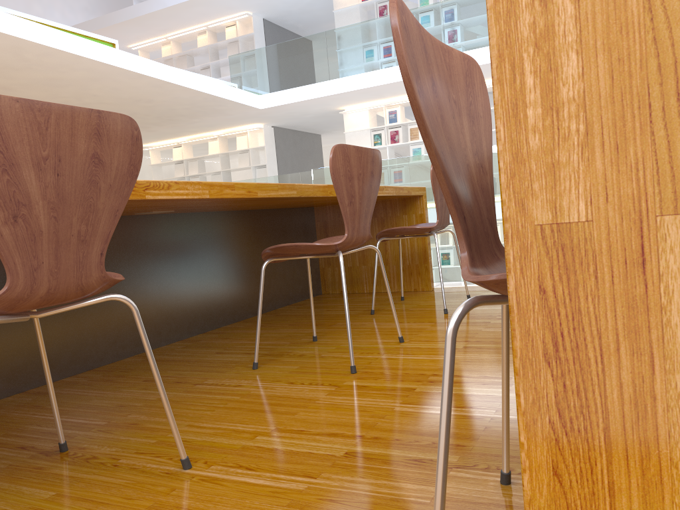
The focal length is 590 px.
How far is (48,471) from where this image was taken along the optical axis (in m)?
1.22

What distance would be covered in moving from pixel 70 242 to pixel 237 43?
10.9 meters

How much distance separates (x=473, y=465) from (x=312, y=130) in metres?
11.5

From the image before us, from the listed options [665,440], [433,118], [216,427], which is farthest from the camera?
[216,427]

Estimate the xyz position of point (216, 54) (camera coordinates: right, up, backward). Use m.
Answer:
(-2.40, 3.92, -11.48)

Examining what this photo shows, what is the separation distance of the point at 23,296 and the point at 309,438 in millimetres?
644

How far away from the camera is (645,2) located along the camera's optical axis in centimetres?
24

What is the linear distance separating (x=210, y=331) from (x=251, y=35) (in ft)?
30.4

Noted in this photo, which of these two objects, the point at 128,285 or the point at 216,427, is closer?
the point at 216,427

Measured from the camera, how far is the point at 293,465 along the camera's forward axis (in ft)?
3.73

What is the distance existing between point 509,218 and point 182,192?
4.63 feet

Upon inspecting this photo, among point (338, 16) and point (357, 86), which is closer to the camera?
point (357, 86)

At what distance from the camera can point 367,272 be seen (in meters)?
3.59

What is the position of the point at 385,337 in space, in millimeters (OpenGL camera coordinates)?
(174, -314, -2257)

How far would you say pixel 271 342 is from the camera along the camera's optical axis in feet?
7.69

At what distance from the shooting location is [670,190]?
0.24 m

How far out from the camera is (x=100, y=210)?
1.04 metres

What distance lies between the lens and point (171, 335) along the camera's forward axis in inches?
99.7

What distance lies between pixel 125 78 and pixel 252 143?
3728mm

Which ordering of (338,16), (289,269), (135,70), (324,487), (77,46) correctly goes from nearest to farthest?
1. (324,487)
2. (289,269)
3. (77,46)
4. (135,70)
5. (338,16)

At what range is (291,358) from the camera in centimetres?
204

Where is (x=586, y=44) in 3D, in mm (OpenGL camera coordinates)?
(105, 89, -251)
